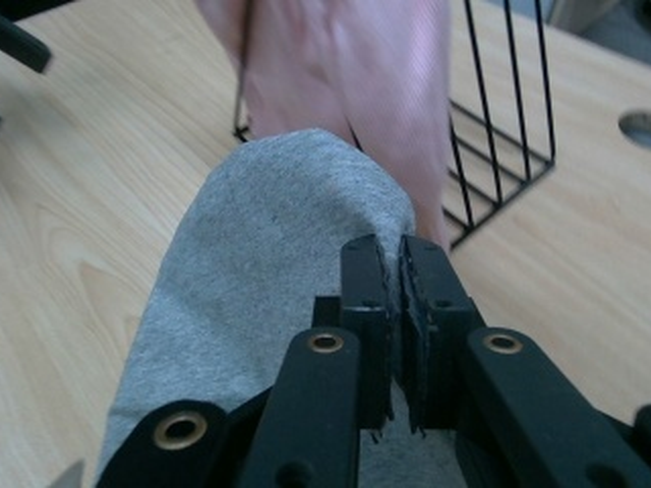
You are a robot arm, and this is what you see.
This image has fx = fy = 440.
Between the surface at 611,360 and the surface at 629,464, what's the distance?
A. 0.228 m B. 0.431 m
A.
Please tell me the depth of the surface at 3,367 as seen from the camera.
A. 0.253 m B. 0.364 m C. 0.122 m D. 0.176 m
A.
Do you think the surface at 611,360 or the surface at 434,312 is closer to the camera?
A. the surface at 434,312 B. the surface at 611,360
A.
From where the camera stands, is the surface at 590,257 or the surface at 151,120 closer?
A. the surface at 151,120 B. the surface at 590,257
B.
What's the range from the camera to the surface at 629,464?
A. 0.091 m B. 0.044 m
B.
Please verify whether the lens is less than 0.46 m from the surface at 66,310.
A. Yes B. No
A.
